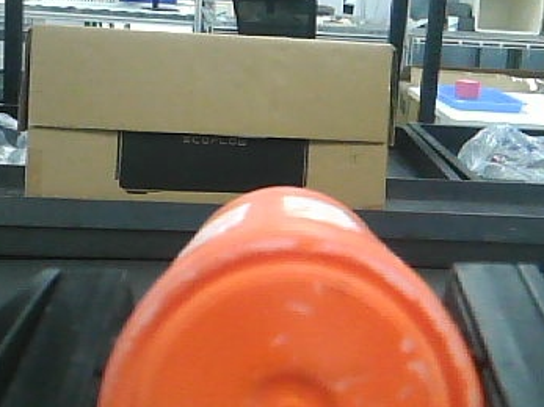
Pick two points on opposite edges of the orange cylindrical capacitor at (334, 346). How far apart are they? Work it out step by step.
True span ≈ 3.8 cm
Endpoints: (113, 346), (466, 346)
Apparent span = 466 - 113 = 353 px
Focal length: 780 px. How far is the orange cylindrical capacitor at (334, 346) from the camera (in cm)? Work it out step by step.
Distance = focal length * true span / apparent span = 780 * 3.8 / 353 = 8.4 cm
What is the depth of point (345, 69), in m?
0.99
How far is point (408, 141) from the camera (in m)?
1.83
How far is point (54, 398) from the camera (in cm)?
8.0
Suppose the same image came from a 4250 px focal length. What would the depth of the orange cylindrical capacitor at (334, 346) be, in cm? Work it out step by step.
Distance = focal length * true span / apparent span = 4250 * 3.8 / 353 = 45.8 cm
